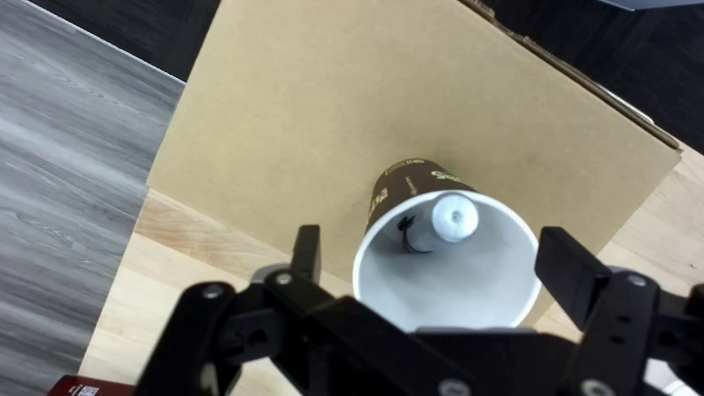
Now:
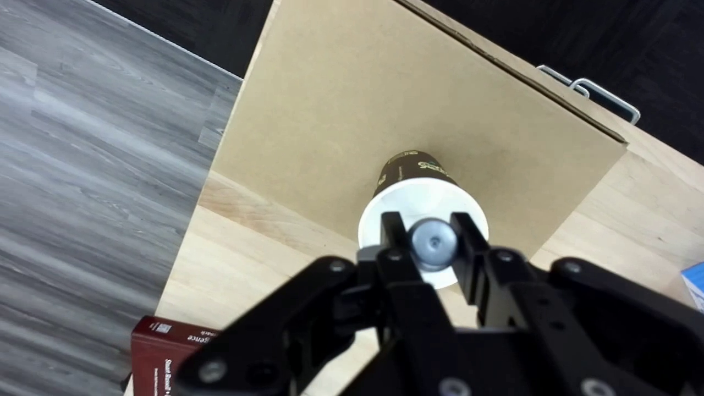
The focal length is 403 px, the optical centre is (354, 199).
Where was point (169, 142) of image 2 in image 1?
[121, 162]
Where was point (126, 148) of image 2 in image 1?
[71, 168]
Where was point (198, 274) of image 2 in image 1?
[136, 320]
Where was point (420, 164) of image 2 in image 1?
[435, 173]
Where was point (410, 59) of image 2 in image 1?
[414, 36]
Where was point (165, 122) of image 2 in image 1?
[117, 139]
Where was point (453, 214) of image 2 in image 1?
moved
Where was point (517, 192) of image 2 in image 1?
[547, 212]
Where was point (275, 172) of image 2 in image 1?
[233, 188]
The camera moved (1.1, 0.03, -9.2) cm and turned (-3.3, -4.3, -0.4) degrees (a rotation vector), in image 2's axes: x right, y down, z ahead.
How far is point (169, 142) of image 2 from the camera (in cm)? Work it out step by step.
In image 1: (121, 162)
Lens distortion: small
Without the rotation = (121, 162) rotated by (3.3, 4.3, 0.4) degrees = (159, 139)
Shift in x = 159 - 169 = -10 px
Pixels from centre = 159 - 354 = -195 px
Depth = (focal length * move right - pixels from centre * move ahead) / shift = (403 * 1.1 - (-195) * (-9.2)) / (-10) = (443.3 - 1794) / (-10) = -1350.7 / (-10) = 135.1 cm
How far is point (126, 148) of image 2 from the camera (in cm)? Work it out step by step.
In image 1: (71, 168)
Lens distortion: small
Without the rotation = (71, 168) rotated by (3.3, 4.3, 0.4) degrees = (113, 145)
Shift in x = 113 - 126 = -13 px
Pixels from centre = 113 - 354 = -241 px
Depth = (focal length * move right - pixels from centre * move ahead) / shift = (403 * 1.1 - (-241) * (-9.2)) / (-13) = (443.3 - 2217.2) / (-13) = -1773.9 / (-13) = 136.5 cm
